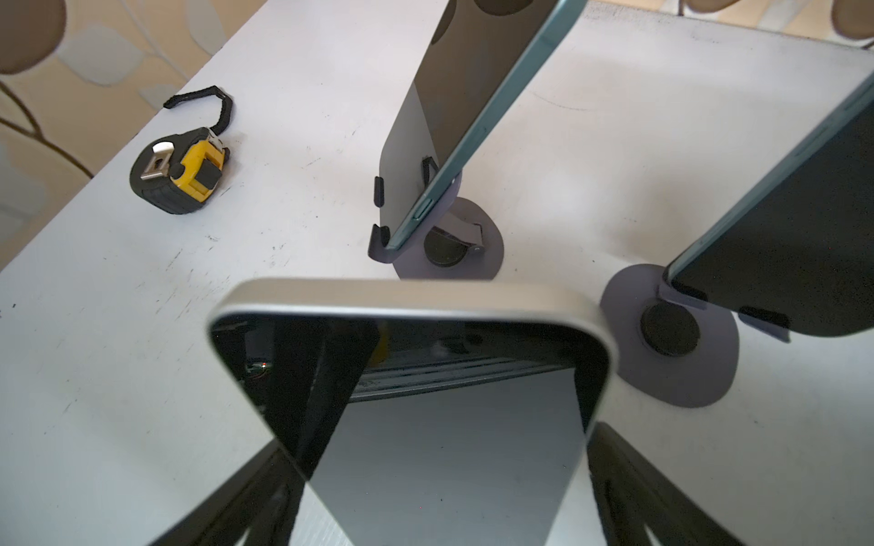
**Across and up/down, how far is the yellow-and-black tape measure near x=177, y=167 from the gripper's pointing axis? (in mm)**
left 218 millimetres, then up 41 millimetres

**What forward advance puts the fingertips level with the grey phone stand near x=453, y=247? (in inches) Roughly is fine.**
roughly 6 inches

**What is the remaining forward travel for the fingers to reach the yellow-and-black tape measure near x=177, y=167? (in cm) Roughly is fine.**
roughly 20 centimetres

